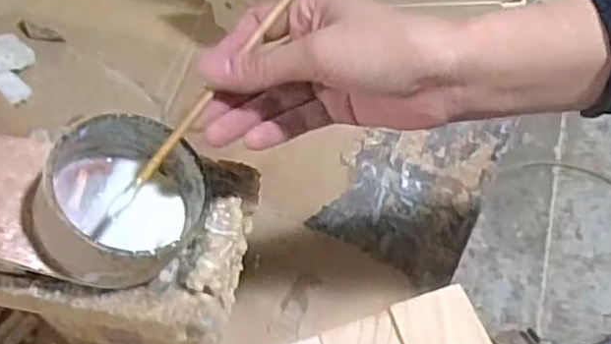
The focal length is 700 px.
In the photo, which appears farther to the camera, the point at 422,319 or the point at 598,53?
the point at 598,53

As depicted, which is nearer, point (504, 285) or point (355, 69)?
point (355, 69)

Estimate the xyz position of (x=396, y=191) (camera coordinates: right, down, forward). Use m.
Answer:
(0.078, 0.016, 0.603)

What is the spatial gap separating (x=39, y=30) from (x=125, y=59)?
0.087 metres

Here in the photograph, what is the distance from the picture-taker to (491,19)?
0.326 meters

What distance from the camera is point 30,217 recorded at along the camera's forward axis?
0.375 metres

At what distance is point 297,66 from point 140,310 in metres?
0.157

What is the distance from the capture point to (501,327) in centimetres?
136.0

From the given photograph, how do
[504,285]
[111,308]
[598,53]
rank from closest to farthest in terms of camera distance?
1. [598,53]
2. [111,308]
3. [504,285]

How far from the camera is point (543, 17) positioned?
0.326 m

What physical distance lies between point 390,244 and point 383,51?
0.895ft

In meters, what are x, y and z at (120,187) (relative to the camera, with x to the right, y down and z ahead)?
(-0.105, 0.009, 0.406)

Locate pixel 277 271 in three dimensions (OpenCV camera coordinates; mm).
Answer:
(-22, 80, 562)

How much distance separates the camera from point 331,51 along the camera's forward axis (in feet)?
1.086

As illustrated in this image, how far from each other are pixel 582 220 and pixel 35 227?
134.1 centimetres

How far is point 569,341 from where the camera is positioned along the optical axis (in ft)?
4.409

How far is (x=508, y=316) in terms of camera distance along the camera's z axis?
4.515 ft

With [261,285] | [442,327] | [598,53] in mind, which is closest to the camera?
[442,327]

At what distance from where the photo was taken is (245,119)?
1.209 feet

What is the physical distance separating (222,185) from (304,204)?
17.2 cm

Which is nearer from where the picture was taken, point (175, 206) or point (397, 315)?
point (397, 315)

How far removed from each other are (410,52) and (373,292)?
0.269 meters

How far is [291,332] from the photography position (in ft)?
1.756
